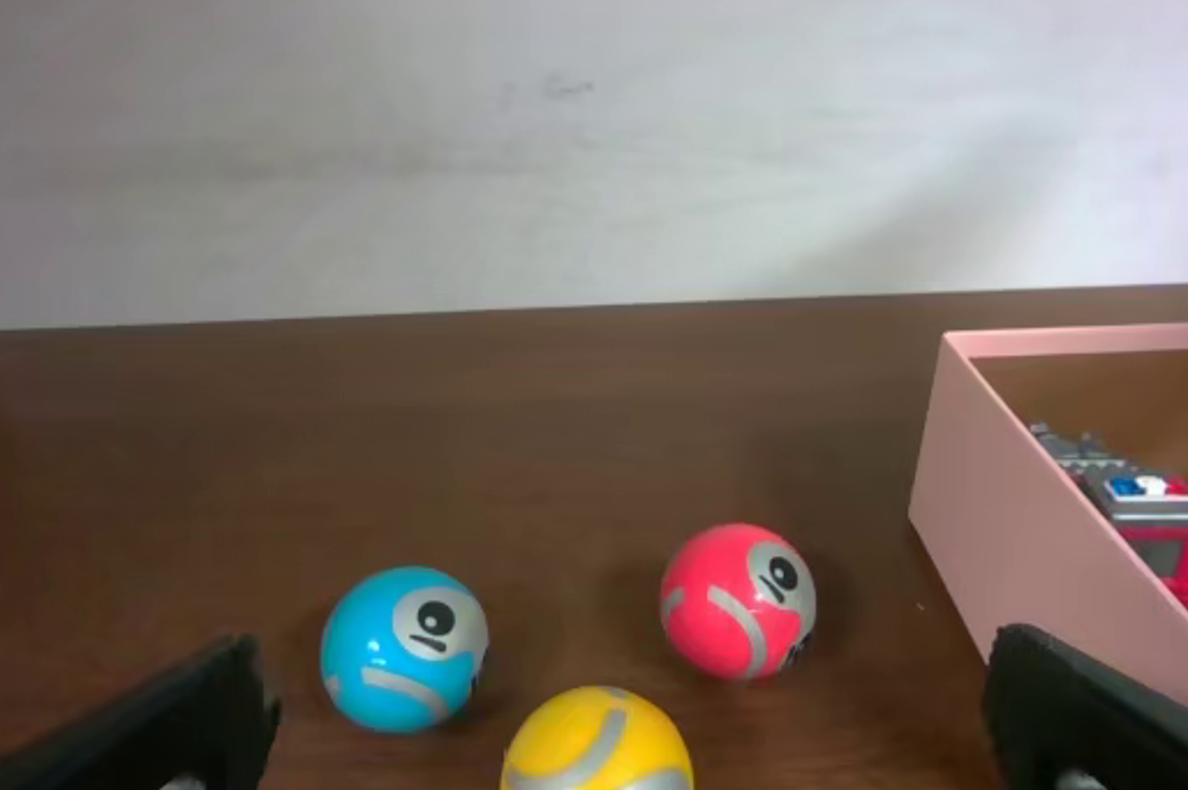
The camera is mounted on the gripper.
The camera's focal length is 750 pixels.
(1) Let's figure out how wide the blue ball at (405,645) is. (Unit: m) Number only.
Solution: 0.055
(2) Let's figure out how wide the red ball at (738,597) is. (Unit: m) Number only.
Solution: 0.056
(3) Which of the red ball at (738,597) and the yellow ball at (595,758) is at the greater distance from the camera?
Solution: red ball
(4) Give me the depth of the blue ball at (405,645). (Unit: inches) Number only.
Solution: 9.9
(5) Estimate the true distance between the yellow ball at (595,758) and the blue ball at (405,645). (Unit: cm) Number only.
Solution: 8.0
